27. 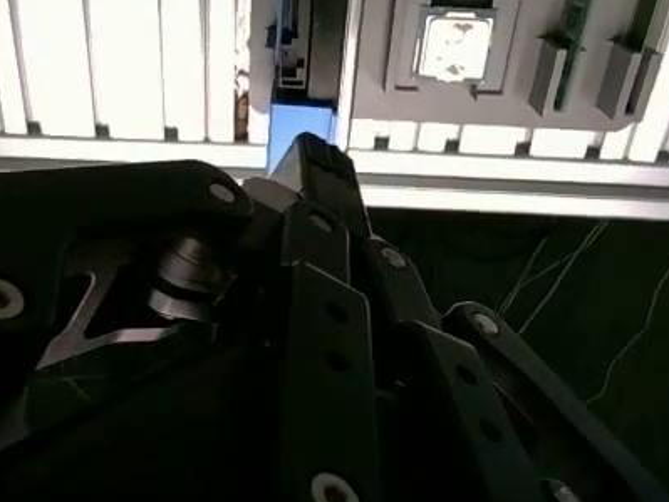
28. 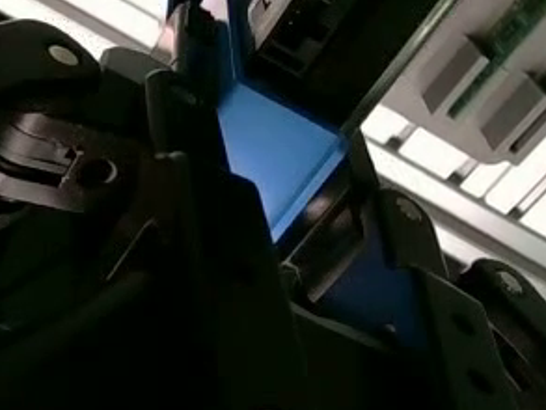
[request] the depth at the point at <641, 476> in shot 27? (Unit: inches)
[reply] approximately 4.1in
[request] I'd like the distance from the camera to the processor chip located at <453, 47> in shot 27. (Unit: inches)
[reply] approximately 13.0in
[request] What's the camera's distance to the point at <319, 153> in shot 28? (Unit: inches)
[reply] approximately 5.3in
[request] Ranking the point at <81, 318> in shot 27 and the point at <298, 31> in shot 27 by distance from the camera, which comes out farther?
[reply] the point at <298, 31> in shot 27
